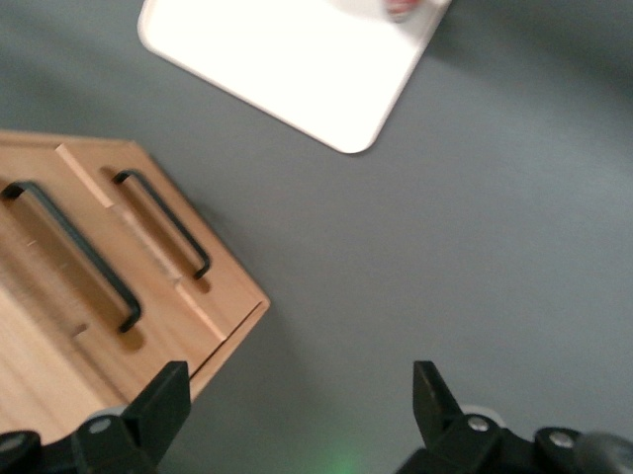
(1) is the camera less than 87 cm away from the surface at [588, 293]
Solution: Yes
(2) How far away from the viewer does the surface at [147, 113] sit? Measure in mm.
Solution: 592 mm
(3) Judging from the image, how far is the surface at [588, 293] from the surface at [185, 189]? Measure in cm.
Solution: 63 cm
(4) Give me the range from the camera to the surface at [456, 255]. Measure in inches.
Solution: 22 in
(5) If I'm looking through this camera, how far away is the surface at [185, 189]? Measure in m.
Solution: 0.61 m
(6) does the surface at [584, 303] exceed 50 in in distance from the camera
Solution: No
